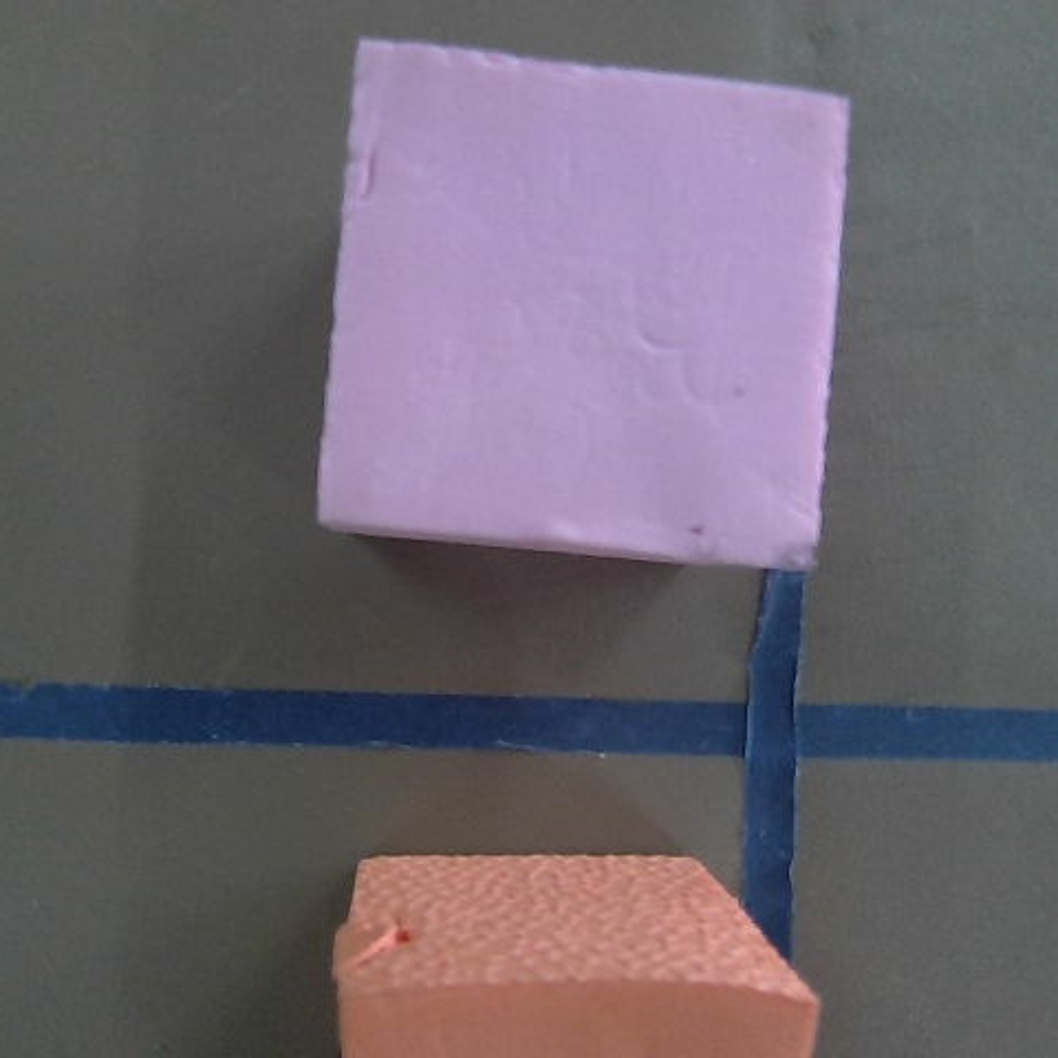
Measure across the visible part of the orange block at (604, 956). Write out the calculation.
Physical size ≈ 5.9 cm
Edge pixels: (333, 956), (783, 956)
Size in pixels = 783 − 333 = 450 px
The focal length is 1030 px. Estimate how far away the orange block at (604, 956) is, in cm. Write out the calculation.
Depth = focal length × physical size / size in pixels = 1030 × 5.9 / 450 = 13.5 cm
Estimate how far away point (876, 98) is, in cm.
19.1
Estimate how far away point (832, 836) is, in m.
0.19
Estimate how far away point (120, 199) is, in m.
0.18
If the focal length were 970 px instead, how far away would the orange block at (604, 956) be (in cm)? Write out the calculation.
Depth = focal length × physical size / size in pixels = 970 × 5.9 / 450 = 12.7 cm
